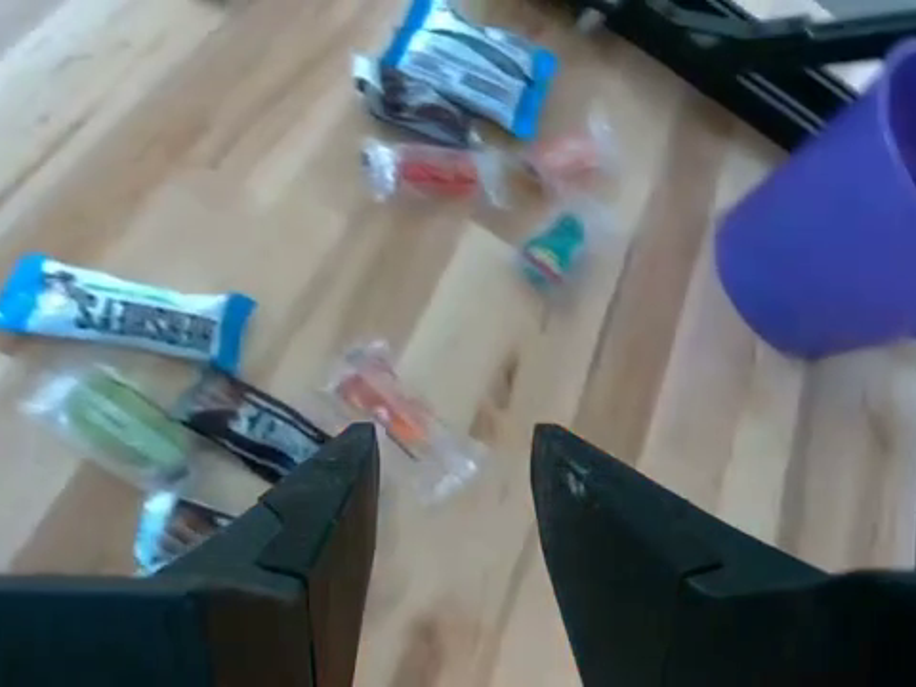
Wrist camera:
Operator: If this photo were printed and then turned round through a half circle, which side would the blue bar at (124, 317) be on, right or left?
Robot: right
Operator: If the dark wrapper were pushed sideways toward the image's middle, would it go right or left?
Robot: right
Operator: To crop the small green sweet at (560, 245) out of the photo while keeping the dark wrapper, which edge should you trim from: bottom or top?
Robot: top
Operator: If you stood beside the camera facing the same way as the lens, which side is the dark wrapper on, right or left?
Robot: left
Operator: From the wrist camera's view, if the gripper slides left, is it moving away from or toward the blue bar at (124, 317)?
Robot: toward
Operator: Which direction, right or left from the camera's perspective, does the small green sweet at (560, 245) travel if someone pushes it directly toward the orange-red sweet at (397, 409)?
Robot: left
